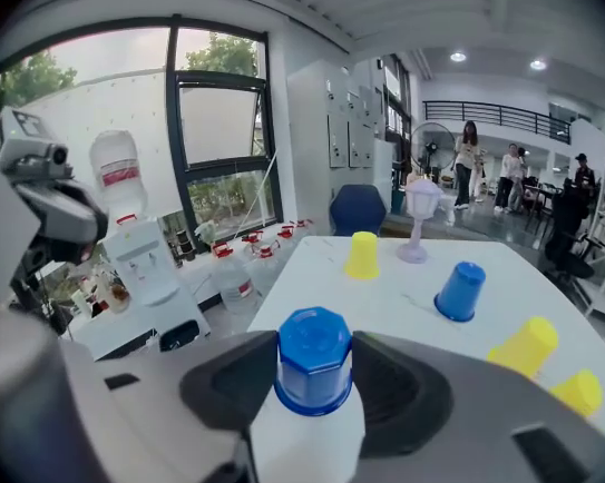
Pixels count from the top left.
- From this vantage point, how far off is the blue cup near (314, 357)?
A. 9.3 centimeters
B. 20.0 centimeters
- A
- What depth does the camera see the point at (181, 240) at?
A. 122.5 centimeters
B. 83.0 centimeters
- A
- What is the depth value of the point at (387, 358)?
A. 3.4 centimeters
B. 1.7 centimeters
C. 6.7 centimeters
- C
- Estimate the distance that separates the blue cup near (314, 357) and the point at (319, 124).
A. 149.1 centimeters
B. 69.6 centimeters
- A
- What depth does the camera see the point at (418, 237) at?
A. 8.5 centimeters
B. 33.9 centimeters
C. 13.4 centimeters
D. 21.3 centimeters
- B
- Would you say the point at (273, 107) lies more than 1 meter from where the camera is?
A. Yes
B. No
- A
